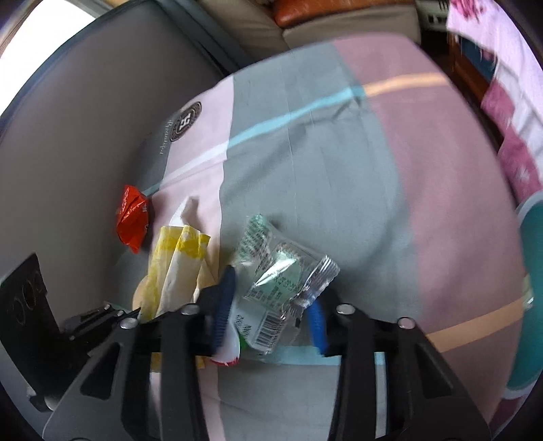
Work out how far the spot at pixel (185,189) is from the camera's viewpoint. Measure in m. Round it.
roughly 0.24 meters

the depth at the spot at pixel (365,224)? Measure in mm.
roughly 127 millimeters

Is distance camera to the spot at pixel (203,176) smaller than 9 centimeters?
no

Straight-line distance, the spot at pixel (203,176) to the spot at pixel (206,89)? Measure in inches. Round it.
roughly 31 inches

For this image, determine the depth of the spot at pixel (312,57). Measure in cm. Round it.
roughly 21 centimeters

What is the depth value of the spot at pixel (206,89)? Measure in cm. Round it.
roughly 78 centimeters

